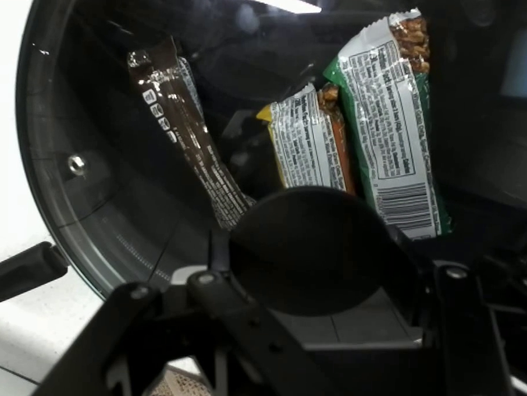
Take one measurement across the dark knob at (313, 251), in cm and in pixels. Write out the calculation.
Physical size ≈ 5.1 cm
Opposite edges: (282, 191), (344, 310)
Size in the image = √((344 - 282)² + (310 - 191)²) = 134 px
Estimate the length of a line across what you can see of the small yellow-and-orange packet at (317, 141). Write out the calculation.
Physical size ≈ 3.9 cm
Opposite edges: (274, 149), (345, 137)
Size in the image = √((345 - 274)² + (149 - 137)²) = 72 px
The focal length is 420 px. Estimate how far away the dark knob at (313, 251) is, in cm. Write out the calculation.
Distance from the camera = focal length × physical size / size in the image = 420 × 5.1 / 134 = 16.0 cm
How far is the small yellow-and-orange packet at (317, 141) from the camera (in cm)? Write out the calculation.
Distance from the camera = focal length × physical size / size in the image = 420 × 3.9 / 72 = 22.8 cm
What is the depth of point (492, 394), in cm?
7.1
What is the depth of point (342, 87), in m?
0.223
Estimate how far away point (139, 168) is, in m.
0.291
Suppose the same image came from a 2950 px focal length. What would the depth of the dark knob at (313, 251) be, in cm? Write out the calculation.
Distance from the camera = focal length × physical size / size in the image = 2950 × 5.1 / 134 = 112.3 cm
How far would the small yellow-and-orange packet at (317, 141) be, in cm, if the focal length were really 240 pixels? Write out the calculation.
Distance from the camera = focal length × physical size / size in the image = 240 × 3.9 / 72 = 13.0 cm
